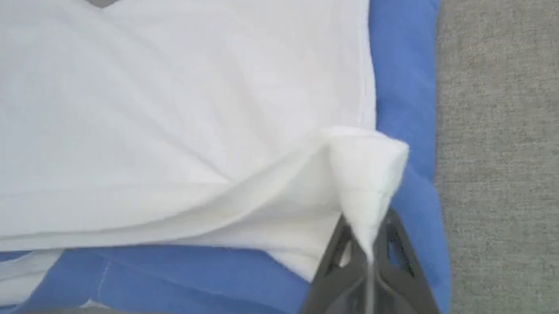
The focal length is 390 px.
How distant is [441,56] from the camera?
0.138 meters

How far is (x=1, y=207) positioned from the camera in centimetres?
19.5

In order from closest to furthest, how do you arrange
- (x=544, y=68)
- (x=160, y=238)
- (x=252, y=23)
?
(x=544, y=68) < (x=160, y=238) < (x=252, y=23)

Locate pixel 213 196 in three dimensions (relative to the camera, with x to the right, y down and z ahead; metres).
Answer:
(-0.021, 0.013, 0.131)

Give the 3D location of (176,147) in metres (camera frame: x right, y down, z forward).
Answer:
(-0.040, -0.003, 0.166)

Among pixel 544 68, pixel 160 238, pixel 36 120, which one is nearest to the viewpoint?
pixel 544 68

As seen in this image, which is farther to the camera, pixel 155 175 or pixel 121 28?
pixel 121 28

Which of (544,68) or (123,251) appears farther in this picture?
(123,251)

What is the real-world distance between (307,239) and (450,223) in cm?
4.5

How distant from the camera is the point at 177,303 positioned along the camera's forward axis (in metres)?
0.149

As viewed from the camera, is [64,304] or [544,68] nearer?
[544,68]

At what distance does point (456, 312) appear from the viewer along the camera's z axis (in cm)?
10.3

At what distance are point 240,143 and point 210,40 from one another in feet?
0.195

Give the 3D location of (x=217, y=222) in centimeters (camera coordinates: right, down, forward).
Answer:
(-2.0, 2.2, 13.3)

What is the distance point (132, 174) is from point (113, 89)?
0.049 metres

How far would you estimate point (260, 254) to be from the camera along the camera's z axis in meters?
0.133

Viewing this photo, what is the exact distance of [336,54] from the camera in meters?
0.145

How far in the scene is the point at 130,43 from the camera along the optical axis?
20.7cm

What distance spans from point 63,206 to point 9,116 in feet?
0.228

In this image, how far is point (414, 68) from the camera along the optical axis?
0.130 m

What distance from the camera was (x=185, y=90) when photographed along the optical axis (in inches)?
7.09

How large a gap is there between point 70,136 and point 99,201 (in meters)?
0.043

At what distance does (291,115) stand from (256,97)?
20 millimetres
